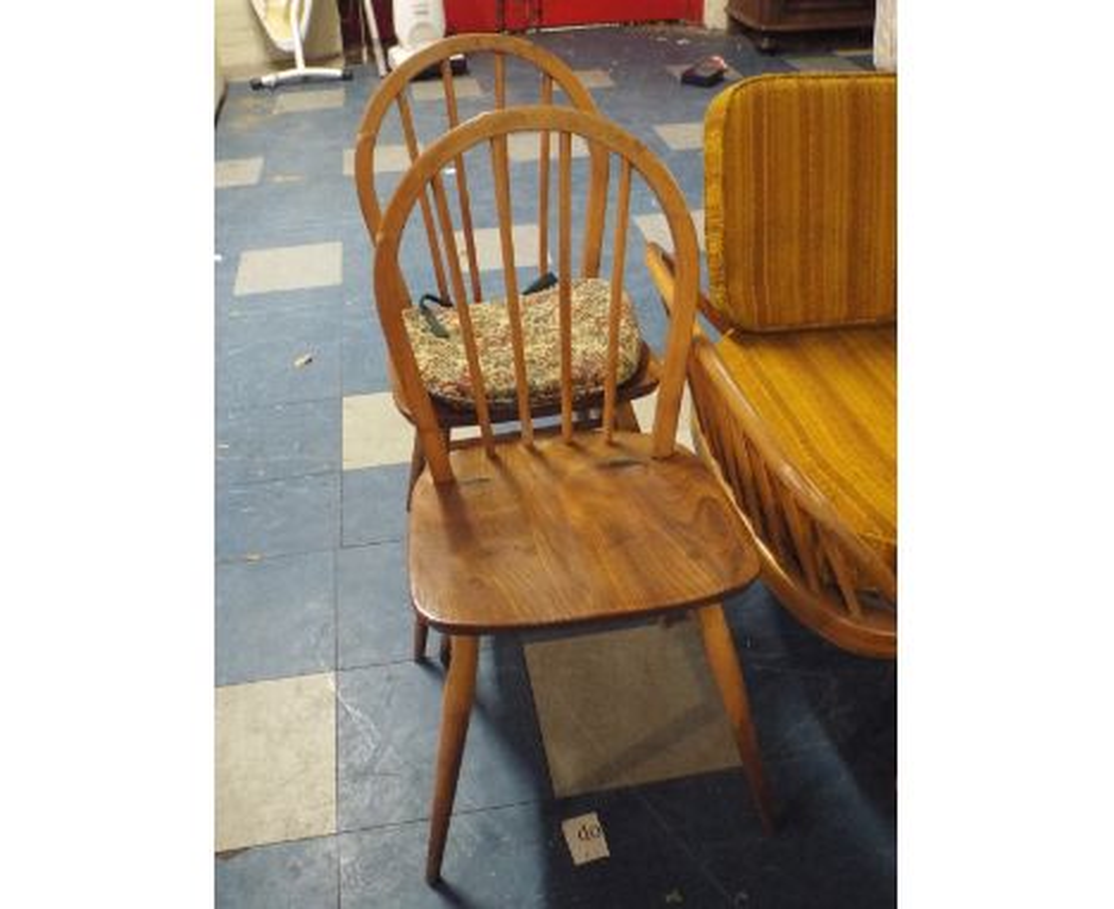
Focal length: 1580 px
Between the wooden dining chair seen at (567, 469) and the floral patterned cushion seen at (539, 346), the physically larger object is the wooden dining chair.
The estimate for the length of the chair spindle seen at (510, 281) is 1.3 ft.
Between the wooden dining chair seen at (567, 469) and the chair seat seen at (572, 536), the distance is 0.5 ft.
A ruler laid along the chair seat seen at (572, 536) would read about 1.3 ft.
